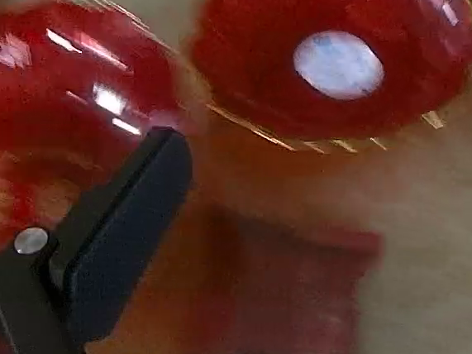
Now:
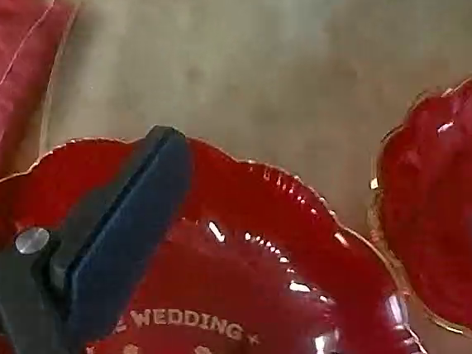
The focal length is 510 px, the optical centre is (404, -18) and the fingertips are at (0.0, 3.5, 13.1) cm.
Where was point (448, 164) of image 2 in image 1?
[262, 13]
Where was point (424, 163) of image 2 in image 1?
[238, 17]
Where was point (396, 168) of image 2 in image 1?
[210, 22]
